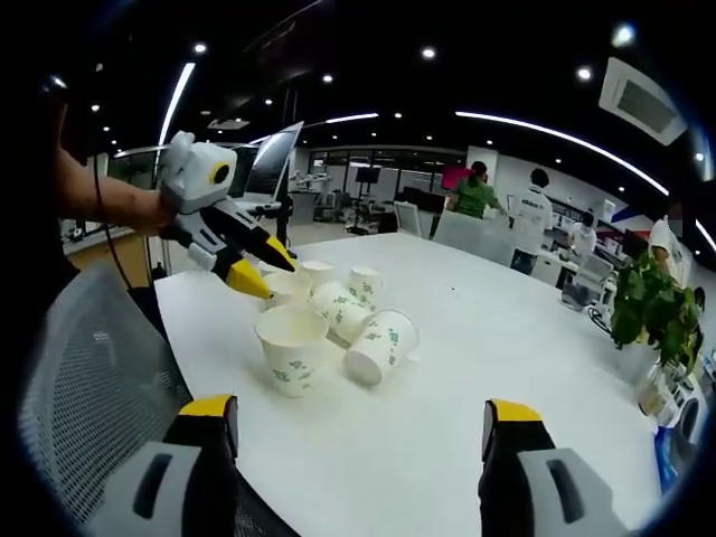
Q1. How far back from the lens is the spot at pixel [477, 267]?
a. 134.6 centimetres
b. 87.1 centimetres
A1. b

Q2. Could you estimate how far the spot at pixel [360, 171] is from the camera?
a. 658.9 centimetres
b. 188.3 centimetres
c. 285.8 centimetres
d. 434.0 centimetres
A2. d

Q3. Answer this for the image: the spot at pixel [304, 247] closer to the camera than the spot at pixel [331, 414]?
a. No
b. Yes
A3. a

Q4. Distance from camera: which is greater, the spot at pixel [481, 391] or the spot at pixel [339, 206]?
a. the spot at pixel [481, 391]
b. the spot at pixel [339, 206]
A4. b

Q5. How far away does the spot at pixel [500, 397] sit from the point where this was shot?
a. 15.7 centimetres
b. 9.6 centimetres
c. 5.9 centimetres
d. 25.6 centimetres
A5. d

Q6. Calculate the distance from the spot at pixel [331, 414] to the spot at pixel [304, 247].
a. 101.1 centimetres
b. 64.1 centimetres
c. 159.6 centimetres
A6. b

Q7. Not the pixel distance, the real one: how far is the spot at pixel [500, 397] from the spot at pixel [339, 206]?
a. 298.0 centimetres
b. 508.8 centimetres
A7. b

